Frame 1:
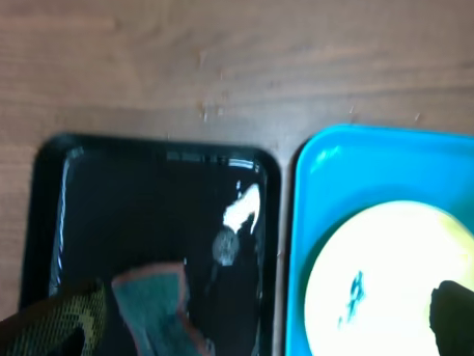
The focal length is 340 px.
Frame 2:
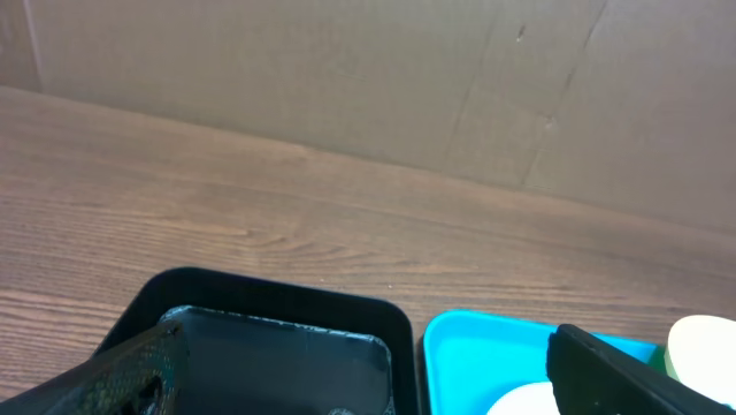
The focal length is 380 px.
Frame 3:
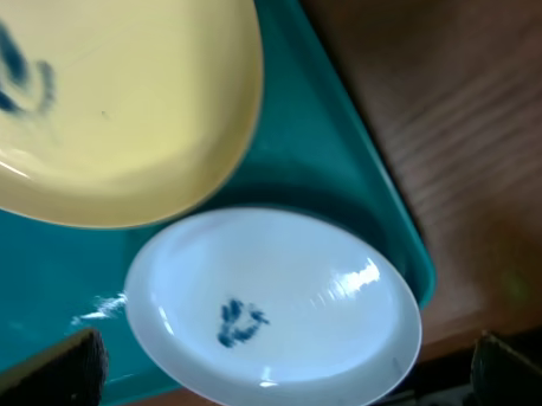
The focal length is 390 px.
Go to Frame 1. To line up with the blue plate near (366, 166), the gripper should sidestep right.
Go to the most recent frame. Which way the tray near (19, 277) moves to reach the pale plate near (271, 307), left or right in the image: right.
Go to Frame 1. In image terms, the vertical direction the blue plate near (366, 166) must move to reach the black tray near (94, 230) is down.
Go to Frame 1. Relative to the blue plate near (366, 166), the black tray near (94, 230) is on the left in the image.
